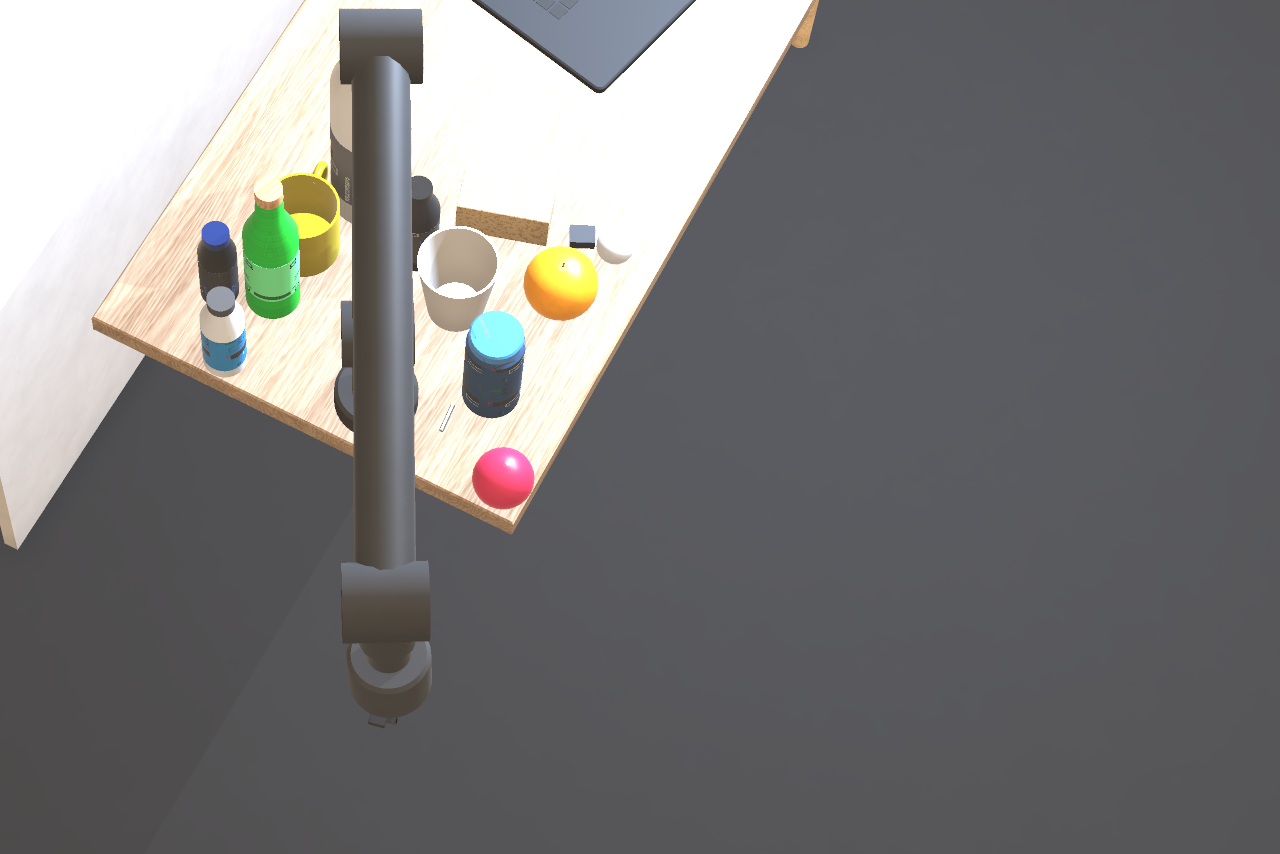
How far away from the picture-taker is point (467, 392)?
3286 millimetres

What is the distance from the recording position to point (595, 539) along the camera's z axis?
4148 mm

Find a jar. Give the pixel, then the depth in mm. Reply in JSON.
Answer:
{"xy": [493, 364], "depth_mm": 3201}

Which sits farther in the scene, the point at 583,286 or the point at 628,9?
the point at 628,9

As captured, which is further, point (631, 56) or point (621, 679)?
point (621, 679)

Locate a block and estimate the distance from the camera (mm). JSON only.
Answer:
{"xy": [582, 236], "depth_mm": 3411}

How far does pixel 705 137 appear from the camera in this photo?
349.8 centimetres

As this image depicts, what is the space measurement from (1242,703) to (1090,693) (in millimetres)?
209

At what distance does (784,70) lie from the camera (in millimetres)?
4507

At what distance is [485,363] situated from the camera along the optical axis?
3205mm

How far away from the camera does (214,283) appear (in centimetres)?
329.9

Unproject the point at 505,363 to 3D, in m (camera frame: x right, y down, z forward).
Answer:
(-0.142, -0.067, 3.207)

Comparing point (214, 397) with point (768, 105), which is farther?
point (768, 105)

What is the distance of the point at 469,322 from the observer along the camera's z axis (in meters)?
3.342

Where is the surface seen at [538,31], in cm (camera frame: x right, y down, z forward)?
(-11.8, -45.8, 352.7)

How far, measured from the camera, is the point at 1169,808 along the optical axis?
13.288ft

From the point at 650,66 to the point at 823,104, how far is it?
3.244ft

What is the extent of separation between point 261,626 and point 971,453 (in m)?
1.014

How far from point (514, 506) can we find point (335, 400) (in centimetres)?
22.8
